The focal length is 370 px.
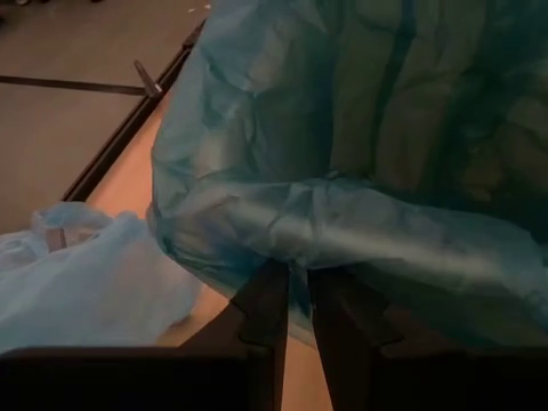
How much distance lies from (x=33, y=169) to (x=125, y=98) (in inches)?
25.74

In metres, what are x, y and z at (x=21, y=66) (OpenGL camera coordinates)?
(-1.871, 1.026, -2.679)

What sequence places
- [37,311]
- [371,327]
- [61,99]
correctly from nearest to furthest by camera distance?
1. [371,327]
2. [37,311]
3. [61,99]

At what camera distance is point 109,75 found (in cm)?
239.2

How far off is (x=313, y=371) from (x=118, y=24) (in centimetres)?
316.7

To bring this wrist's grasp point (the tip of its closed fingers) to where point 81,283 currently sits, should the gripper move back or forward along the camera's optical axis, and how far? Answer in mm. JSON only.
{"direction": "forward", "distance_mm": 156}

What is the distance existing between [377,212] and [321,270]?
2.0cm

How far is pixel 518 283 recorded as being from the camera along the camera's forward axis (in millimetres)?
87

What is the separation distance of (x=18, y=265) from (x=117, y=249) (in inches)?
5.80

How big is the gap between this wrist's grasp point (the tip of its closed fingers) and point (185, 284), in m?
0.261

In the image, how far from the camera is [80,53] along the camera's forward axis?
2645mm

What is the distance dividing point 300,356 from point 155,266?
15.9 centimetres

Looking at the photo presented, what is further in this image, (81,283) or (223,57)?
(81,283)

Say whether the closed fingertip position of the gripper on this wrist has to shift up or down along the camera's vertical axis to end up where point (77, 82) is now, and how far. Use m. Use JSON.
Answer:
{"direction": "up", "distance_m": 0.831}

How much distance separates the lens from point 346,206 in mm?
94

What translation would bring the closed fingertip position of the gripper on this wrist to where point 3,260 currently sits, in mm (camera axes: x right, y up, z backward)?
(-277, -35, -249)

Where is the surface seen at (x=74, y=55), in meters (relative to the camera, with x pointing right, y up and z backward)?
(-1.443, 1.086, -2.636)

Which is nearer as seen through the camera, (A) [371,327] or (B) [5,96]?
(A) [371,327]

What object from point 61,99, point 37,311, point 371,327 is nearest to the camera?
point 371,327

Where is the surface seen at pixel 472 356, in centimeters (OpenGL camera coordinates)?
(2.0, -1.5, -3.7)

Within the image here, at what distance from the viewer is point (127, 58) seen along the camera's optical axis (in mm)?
2479

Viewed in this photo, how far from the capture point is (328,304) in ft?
0.277

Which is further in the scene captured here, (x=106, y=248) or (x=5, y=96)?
(x=5, y=96)

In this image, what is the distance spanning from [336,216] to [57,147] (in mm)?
2340

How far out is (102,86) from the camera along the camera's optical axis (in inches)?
92.10

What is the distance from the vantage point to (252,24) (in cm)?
13.9

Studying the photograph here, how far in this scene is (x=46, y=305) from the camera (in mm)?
255
